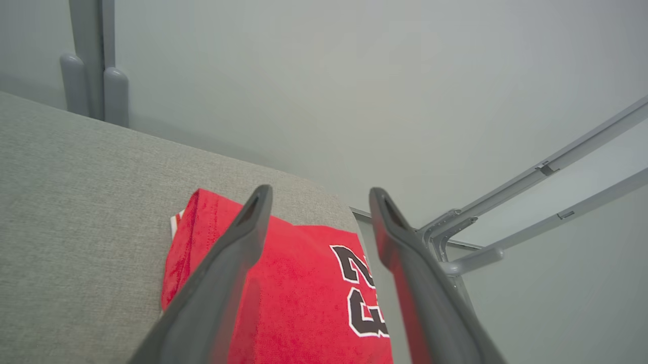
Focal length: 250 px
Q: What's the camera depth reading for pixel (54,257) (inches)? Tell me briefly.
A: 6.3 inches or so.
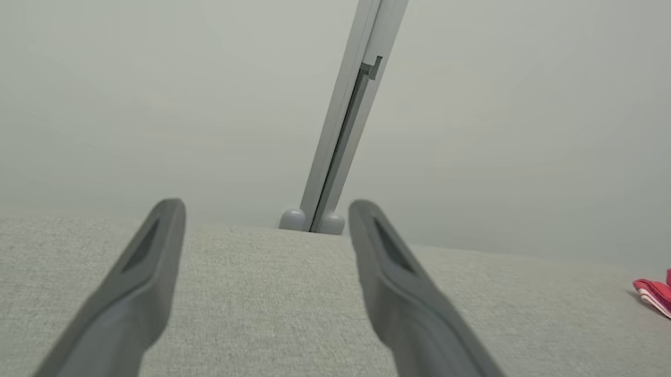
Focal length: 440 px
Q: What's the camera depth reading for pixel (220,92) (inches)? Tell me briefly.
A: 23.8 inches or so.
